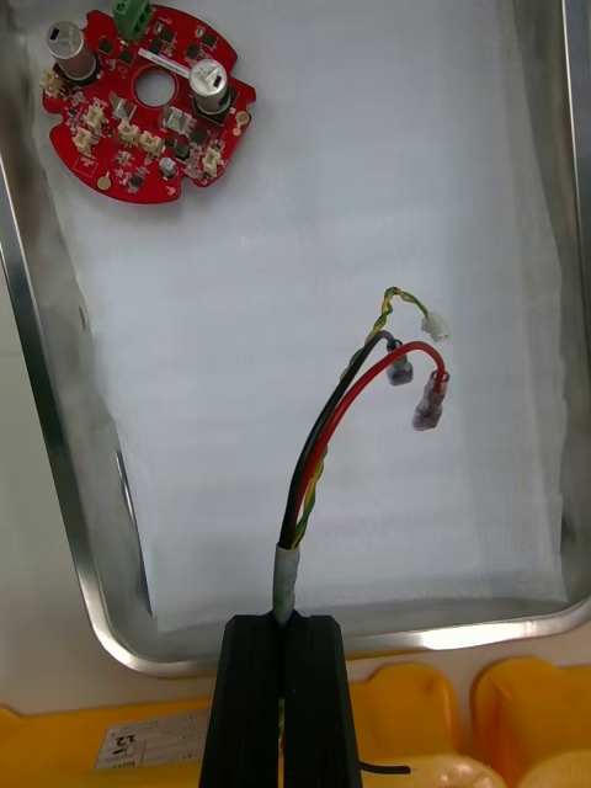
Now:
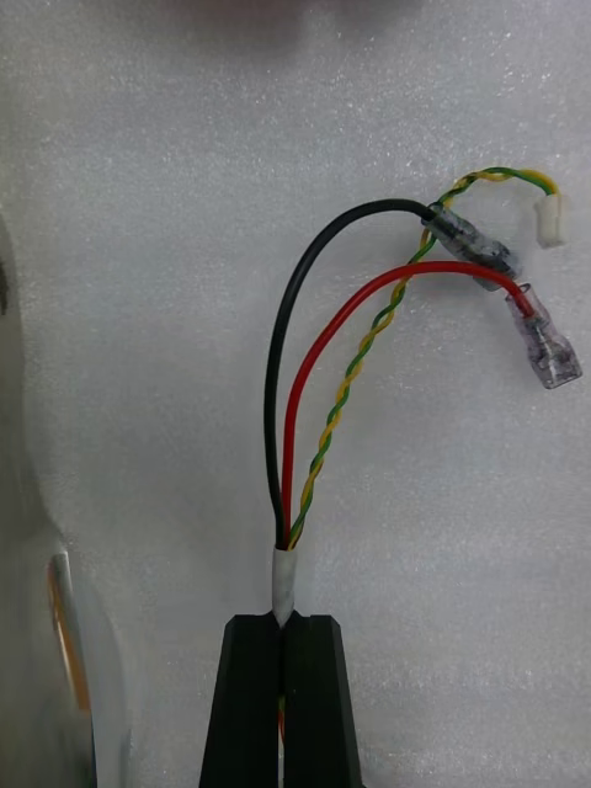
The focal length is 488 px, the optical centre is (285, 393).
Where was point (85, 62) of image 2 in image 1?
[106, 230]
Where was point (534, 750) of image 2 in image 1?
[360, 513]
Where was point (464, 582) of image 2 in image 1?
[299, 422]
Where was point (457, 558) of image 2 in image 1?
[293, 410]
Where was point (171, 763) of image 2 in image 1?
[180, 545]
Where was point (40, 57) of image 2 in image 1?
[91, 232]
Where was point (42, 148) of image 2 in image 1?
[94, 263]
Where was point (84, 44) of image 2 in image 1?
[106, 225]
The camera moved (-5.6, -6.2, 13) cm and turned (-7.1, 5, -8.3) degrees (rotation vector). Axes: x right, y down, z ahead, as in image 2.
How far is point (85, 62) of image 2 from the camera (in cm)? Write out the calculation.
Match in image 1: (106, 230)
Lens distortion: too large to triangulate
Depth ≈ 8.5 cm
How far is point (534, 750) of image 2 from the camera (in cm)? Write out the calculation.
Match in image 1: (360, 513)
Lens distortion: small
With the camera's turn undone = (360, 513) rotated by (7.1, -5, 8.3) degrees = (303, 456)
Disparity in y = 456 - 750 = -294 px
Pixels from centre = 456 - 393 = 63 px
Depth = (focal length * move down - pixels from centre * move ahead) / disparity = (488 * (-6.2) - 63 * 13) / (-294) = (-3025.6 - 819) / (-294) = -3844.6 / (-294) = 13.1 cm
